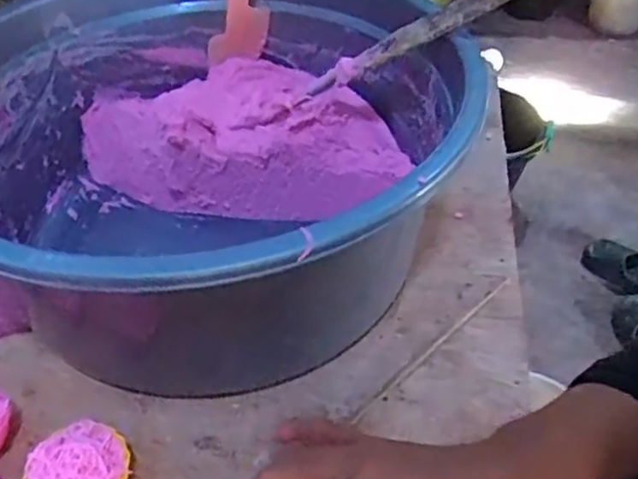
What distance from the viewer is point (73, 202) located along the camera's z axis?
2.055 ft

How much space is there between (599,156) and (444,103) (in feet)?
4.933

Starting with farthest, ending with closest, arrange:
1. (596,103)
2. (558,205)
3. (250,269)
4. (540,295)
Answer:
(596,103) → (558,205) → (540,295) → (250,269)

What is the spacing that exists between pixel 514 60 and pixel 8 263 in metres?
2.079

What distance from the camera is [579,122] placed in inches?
75.30

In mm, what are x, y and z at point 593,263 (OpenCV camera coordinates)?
(658, 55, 1622)

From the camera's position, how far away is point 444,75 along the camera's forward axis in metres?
0.502

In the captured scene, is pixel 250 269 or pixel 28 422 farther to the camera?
pixel 28 422

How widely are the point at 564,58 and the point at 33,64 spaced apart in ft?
6.384

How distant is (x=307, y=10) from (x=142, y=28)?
0.513 feet

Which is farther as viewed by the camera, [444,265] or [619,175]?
[619,175]

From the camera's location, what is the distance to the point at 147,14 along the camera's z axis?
61.1 cm

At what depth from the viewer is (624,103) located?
2.048 m

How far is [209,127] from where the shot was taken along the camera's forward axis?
558 millimetres

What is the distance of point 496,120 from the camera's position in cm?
69.0

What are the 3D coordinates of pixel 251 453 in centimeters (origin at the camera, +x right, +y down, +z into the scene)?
(-4.5, 14.1, 45.2)

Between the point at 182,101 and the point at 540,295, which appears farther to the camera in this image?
the point at 540,295

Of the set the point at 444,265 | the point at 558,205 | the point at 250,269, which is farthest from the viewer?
the point at 558,205

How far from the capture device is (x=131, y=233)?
0.606 metres

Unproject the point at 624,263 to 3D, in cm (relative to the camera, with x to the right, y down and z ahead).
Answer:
(73.4, 5.5, 162.2)

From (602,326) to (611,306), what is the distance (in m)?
0.055

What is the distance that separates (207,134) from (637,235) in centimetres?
143.4

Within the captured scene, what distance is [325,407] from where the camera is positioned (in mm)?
475
